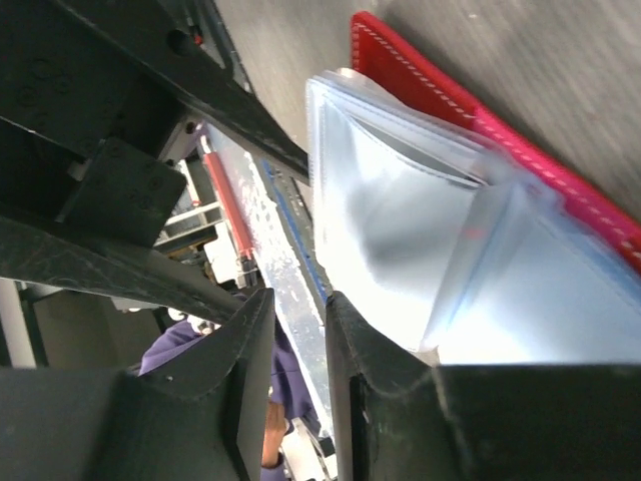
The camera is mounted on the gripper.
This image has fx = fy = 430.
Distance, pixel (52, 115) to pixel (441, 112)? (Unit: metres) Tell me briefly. Going straight from pixel (52, 115) to pixel (441, 112) covers 0.124 metres.
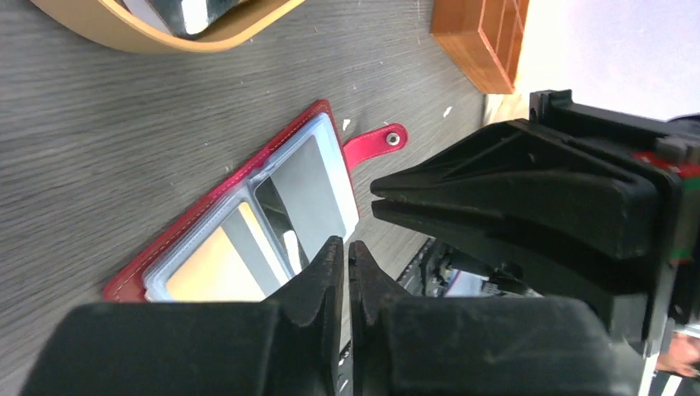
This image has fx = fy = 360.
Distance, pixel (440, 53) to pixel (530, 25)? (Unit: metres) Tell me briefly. Going straight from pixel (440, 53) to pixel (530, 25) covers 0.292 metres.
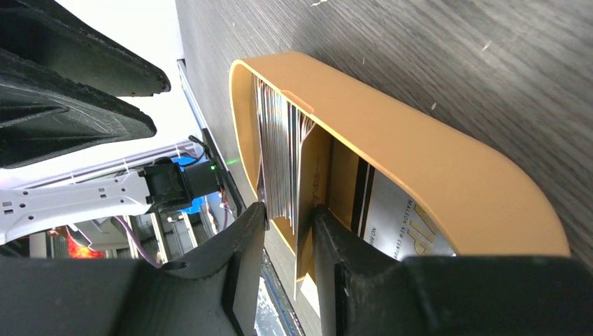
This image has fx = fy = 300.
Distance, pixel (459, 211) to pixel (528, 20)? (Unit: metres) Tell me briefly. Going straight from pixel (459, 211) to pixel (528, 20) covers 0.054 metres.
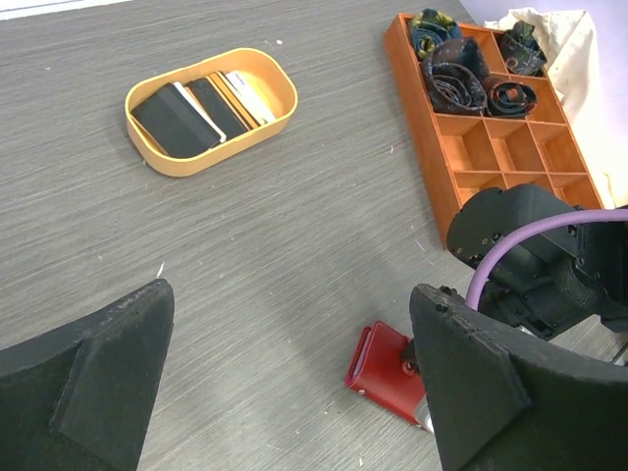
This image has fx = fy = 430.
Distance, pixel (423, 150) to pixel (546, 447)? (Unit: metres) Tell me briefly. Going straight from pixel (423, 150) to pixel (546, 447) covers 0.537 metres.
